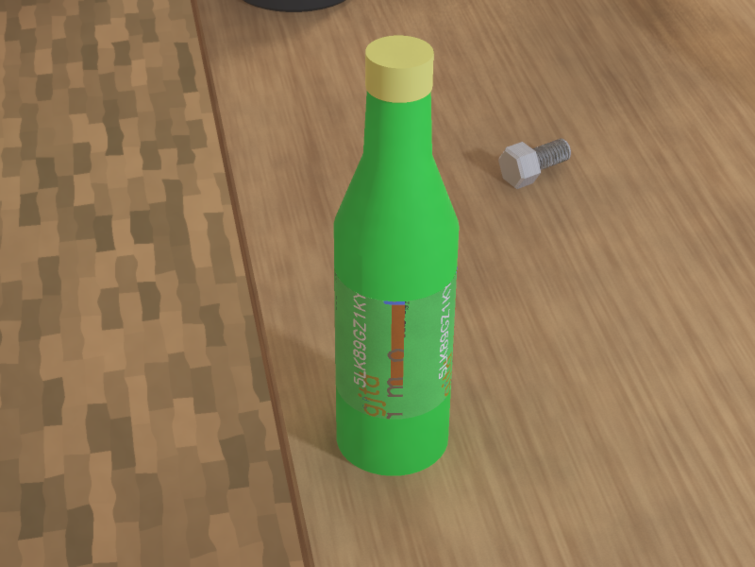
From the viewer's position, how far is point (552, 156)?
0.98 meters

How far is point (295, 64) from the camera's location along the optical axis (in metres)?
1.11

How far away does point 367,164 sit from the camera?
0.67 metres

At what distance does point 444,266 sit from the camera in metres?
0.69

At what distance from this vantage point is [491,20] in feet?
3.83

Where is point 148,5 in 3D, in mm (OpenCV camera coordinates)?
(-393, -478, 2527)

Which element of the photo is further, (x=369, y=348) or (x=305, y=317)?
(x=305, y=317)

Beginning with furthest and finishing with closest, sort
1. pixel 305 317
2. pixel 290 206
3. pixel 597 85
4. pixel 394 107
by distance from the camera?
1. pixel 597 85
2. pixel 290 206
3. pixel 305 317
4. pixel 394 107

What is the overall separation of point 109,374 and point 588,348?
3.346ft

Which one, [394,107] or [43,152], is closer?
[394,107]

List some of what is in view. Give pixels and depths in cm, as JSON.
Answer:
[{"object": "bolt", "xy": [531, 162], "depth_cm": 96.5}]

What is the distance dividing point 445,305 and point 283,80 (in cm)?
42.3

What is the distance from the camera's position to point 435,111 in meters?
1.05

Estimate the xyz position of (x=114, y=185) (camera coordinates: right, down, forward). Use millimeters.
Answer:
(-373, -138, 2084)

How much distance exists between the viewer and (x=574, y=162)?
1.00 metres

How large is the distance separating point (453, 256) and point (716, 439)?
7.69 inches

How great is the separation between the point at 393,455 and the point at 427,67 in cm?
21.5

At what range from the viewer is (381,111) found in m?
0.65
